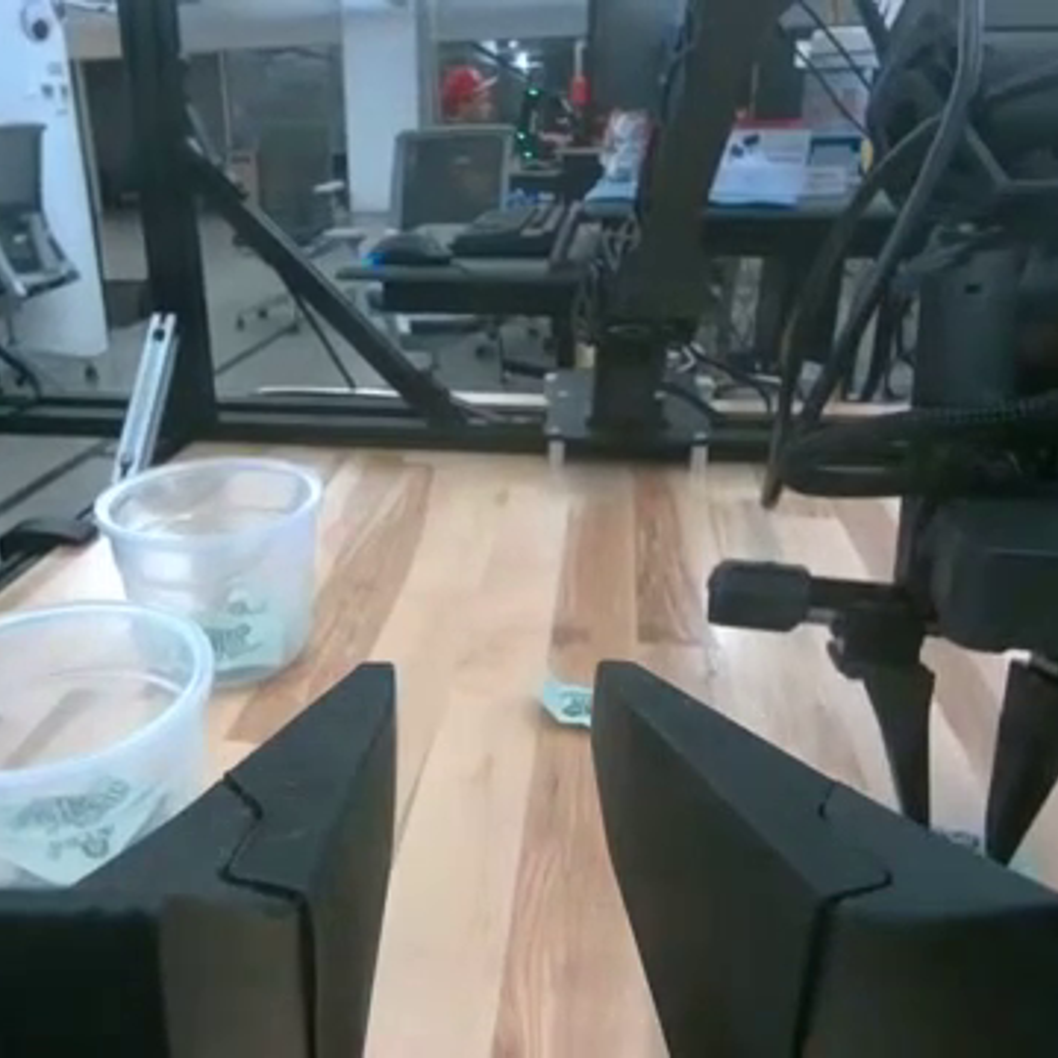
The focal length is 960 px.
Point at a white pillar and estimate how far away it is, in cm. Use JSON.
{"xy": [386, 45], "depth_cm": 375.1}
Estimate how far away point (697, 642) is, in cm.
48.1
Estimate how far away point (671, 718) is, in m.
0.09
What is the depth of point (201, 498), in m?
0.48
